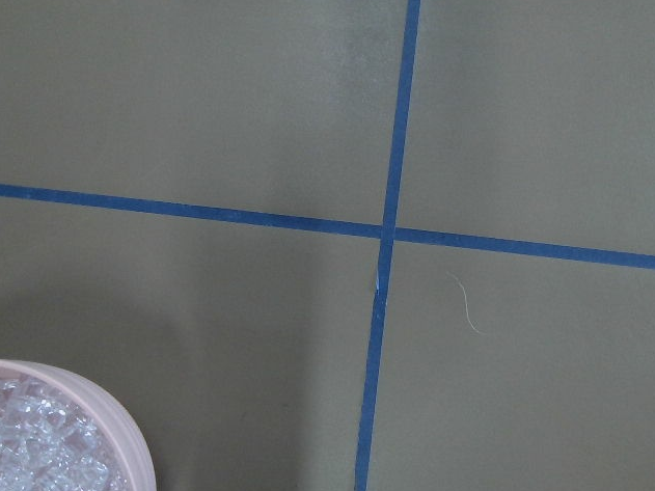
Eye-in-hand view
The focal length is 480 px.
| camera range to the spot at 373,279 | 14.6 inches |
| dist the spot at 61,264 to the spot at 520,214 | 14.3 inches |
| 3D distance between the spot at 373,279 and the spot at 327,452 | 5.3 inches |
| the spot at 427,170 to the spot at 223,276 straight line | 7.1 inches |
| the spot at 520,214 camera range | 14.5 inches |
